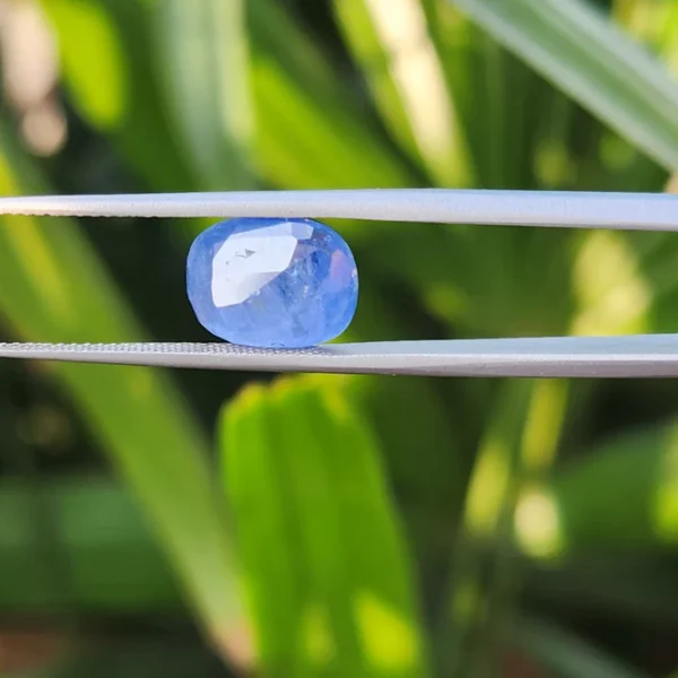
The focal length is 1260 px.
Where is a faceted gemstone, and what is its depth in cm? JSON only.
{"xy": [272, 281], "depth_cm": 7.3}
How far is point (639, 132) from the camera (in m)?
0.088
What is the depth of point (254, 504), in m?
0.110
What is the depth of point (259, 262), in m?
0.073
